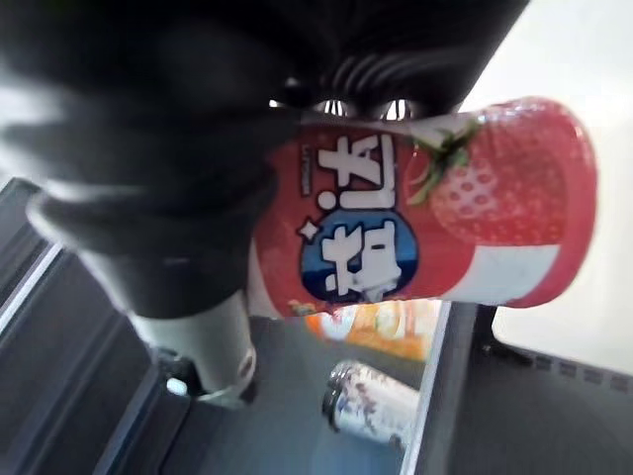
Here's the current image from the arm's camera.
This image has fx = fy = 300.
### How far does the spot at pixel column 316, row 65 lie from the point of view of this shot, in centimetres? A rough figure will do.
6

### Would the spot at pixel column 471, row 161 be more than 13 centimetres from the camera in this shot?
no

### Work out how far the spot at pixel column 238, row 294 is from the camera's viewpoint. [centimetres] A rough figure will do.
8

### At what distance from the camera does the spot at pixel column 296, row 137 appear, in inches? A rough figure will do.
3

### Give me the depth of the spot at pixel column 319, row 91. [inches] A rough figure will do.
3

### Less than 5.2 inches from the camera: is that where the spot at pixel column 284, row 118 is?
yes

